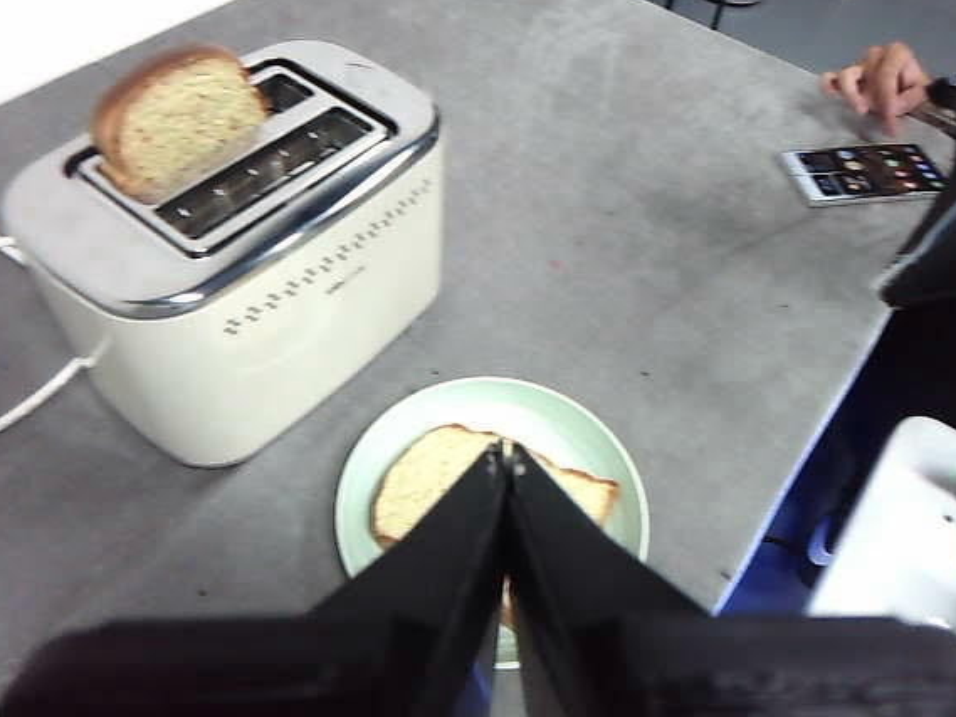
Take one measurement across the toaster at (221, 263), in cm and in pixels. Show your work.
Actual size ≈ 25.7 cm
Opposite edges: (74, 347), (438, 140)
Size in the image = √((438 − 74)² + (347 − 140)²) = 419 px
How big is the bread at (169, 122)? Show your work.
Actual size ≈ 9.8 cm
Opposite edges: (103, 162), (247, 76)
Size in the image = √((247 − 103)² + (162 − 76)²) = 168 px
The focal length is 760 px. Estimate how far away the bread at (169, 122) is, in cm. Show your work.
Distance = focal length × actual size ÷ size in the image = 760 × 9.8 ÷ 168 = 44.3 cm
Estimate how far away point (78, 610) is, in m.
0.457
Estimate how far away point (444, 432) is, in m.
0.531
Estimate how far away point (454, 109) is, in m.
0.804
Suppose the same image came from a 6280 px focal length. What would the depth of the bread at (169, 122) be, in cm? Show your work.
Distance = focal length × actual size ÷ size in the image = 6280 × 9.8 ÷ 168 = 366.3 cm
